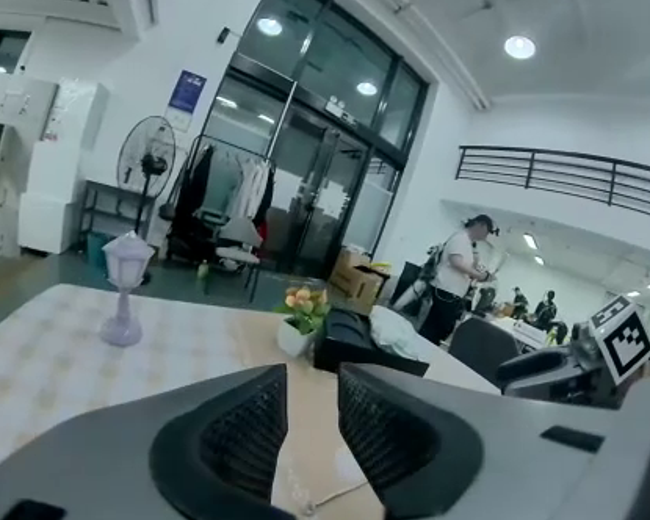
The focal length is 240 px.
Operator: Say the depth of the point at (x=469, y=195).
Robot: Looks like 4.62 meters.
Operator: From where the camera stands, is the point at (x=503, y=97) or the point at (x=171, y=146) closer?
Robot: The point at (x=171, y=146).
Operator: Depth to the point at (x=381, y=299), please.
Robot: Estimated at 4.63 meters.
Operator: Who is nearer to the camera, the point at (x=129, y=185) or the point at (x=487, y=93)?
Robot: The point at (x=129, y=185) is closer.
Operator: Looking at this photo, what's the depth of the point at (x=403, y=245)?
Robot: The camera is 4.83 meters from the point at (x=403, y=245).
